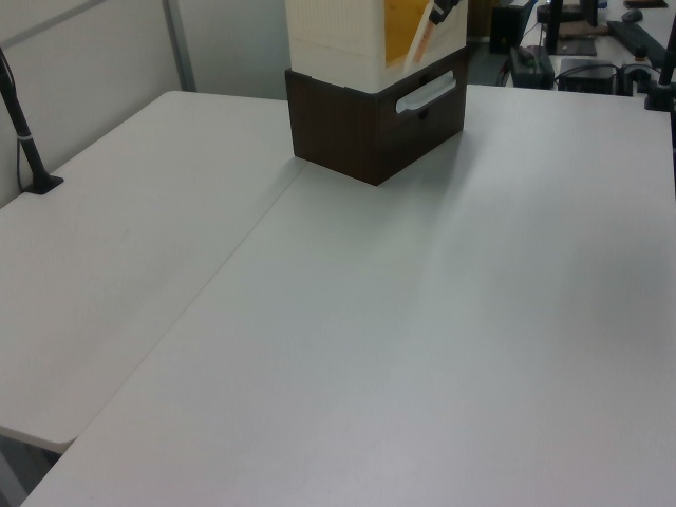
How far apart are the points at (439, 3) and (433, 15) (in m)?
0.039
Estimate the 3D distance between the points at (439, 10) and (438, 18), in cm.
1.6
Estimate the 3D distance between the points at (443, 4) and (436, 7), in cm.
3.0
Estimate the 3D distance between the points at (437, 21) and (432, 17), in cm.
1.4
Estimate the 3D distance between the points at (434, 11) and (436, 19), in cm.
1.5
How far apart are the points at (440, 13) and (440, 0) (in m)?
0.032
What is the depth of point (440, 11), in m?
1.175
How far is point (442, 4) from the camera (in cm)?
114.9
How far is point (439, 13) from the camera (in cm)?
117.8
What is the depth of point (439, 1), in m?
1.148
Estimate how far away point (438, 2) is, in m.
1.150
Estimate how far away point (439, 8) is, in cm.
117.6
